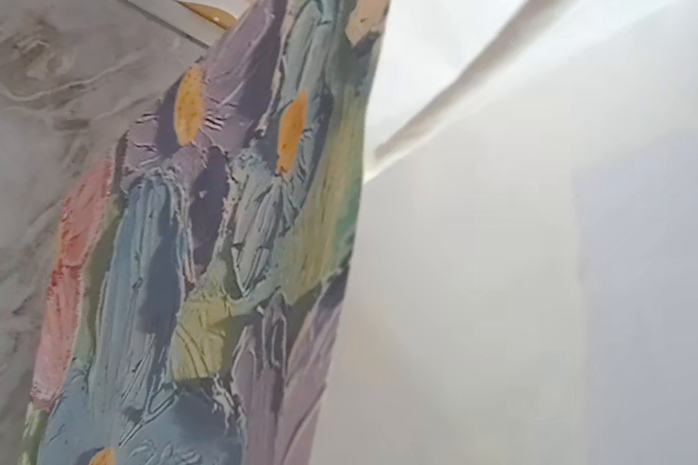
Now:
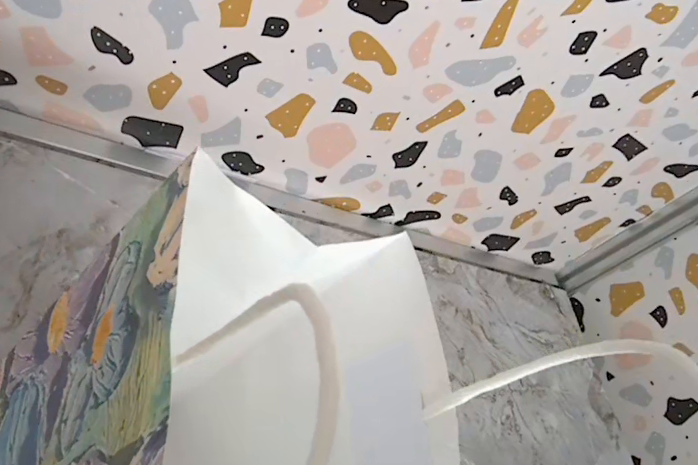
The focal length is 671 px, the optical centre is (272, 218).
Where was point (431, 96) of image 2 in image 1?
out of view
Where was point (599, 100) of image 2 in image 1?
out of view
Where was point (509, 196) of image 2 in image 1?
out of view
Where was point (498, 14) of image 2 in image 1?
out of view
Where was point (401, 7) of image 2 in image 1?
out of view
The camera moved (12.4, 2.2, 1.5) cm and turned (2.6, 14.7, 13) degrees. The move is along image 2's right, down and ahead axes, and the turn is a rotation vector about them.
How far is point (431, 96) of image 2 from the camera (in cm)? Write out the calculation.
Same point in image 1: out of view, so can't triangulate
Estimated depth ≈ 64.1 cm
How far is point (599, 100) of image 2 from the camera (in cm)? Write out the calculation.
Same point in image 1: out of view, so can't triangulate
Estimated depth ≈ 68.9 cm
